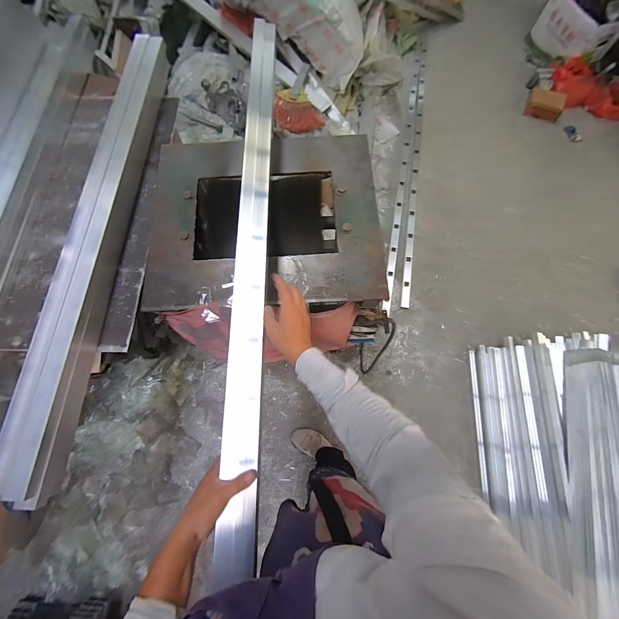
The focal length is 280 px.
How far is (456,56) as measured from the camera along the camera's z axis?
1.84m

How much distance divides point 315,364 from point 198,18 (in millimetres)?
2066

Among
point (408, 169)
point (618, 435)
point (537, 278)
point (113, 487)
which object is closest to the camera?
point (618, 435)

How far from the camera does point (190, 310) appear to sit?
2.149ft

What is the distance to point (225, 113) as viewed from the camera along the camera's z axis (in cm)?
130.1

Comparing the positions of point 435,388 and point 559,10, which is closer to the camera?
point 435,388

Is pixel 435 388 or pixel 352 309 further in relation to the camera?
pixel 435 388

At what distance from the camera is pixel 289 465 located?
3.862 feet

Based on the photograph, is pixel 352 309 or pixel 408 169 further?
pixel 408 169

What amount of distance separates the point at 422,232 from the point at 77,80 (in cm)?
152.7

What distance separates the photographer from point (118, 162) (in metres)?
0.82

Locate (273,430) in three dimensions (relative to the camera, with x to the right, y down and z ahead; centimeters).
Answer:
(-16.3, 53.8, 123.4)

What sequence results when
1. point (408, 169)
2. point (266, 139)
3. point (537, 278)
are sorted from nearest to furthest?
point (266, 139) → point (537, 278) → point (408, 169)

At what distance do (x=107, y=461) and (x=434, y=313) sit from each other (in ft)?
5.24

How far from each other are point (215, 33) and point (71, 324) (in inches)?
67.21

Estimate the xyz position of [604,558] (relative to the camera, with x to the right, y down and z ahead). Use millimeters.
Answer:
(918, 776, 862)

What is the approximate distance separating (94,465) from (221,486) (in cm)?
114.4

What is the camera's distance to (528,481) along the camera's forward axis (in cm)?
104.7

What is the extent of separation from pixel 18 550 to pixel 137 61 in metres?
1.91

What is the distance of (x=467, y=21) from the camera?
73.37 inches

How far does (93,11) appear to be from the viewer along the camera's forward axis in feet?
4.35

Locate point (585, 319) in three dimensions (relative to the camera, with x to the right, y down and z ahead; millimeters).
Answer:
(1318, 49, 1322)

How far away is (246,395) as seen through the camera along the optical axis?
479 millimetres
